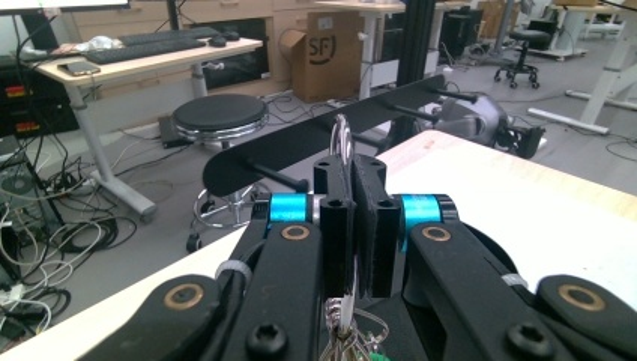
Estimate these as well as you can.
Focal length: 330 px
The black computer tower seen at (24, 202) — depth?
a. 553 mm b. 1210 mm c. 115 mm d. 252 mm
b. 1210 mm
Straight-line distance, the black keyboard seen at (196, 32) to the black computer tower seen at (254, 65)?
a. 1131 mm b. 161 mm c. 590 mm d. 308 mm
a. 1131 mm
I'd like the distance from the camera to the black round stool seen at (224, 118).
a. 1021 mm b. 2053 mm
a. 1021 mm
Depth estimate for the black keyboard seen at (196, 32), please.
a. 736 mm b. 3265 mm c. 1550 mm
c. 1550 mm
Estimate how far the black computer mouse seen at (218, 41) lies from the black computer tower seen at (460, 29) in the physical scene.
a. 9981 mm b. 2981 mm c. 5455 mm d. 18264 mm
b. 2981 mm
